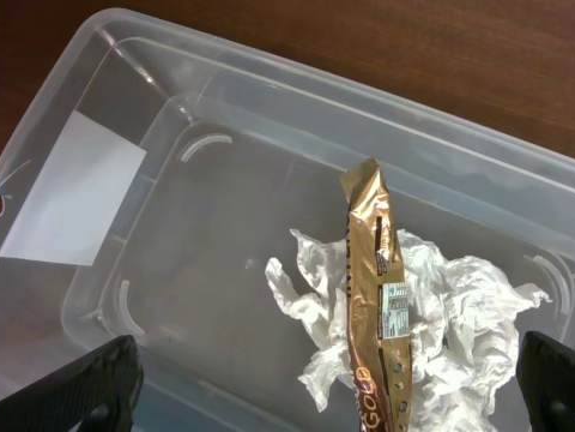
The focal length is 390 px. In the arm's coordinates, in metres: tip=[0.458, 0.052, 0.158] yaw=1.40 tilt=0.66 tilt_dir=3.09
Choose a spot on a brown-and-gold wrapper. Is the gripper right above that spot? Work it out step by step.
Brown-and-gold wrapper: pixel (377, 307)
Where the gripper would land: (349, 323)
Offset right in the picture: about 0.016 m
Offset up in the picture: about 0.008 m
Picture right, in the arm's axes = (cos(yaw), sin(yaw)) = (cos(1.40), sin(1.40)) = (0.170, 0.985)
Picture up, in the arm's axes = (-sin(yaw), cos(yaw)) = (-0.985, 0.170)
Move = offset right * picture right + offset up * picture up = 0.016 * (0.170, 0.985) + 0.008 * (-0.985, 0.170) = (-0.005, 0.017) m
Goal = tip + move = (0.458, 0.052) + (-0.005, 0.017) = (0.453, 0.069) m
Length of the move = sqrt((-0.005)^2 + 0.017^2) = 0.018 m
Lined up (within 0.02 m)? 0.018 < 0.02, so yes
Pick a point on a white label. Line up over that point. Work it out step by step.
White label: pixel (394, 289)
Where the gripper would land: (349, 323)
Offset right in the picture: about 0.025 m
Offset up in the picture: about 0.018 m
Picture right, in the arm's axes = (cos(yaw), sin(yaw)) = (cos(1.40), sin(1.40)) = (0.170, 0.985)
Picture up, in the arm's axes = (-sin(yaw), cos(yaw)) = (-0.985, 0.170)
Move = offset right * picture right + offset up * picture up = 0.025 * (0.170, 0.985) + 0.018 * (-0.985, 0.170) = (-0.013, 0.028) m
Goal = tip + move = (0.458, 0.052) + (-0.013, 0.028) = (0.445, 0.080) m
Length of the move = sqrt((-0.013)^2 + 0.028^2) = 0.031 m
Lined up to begin with (within 0.02 m)? 0.031 >= 0.02, so no
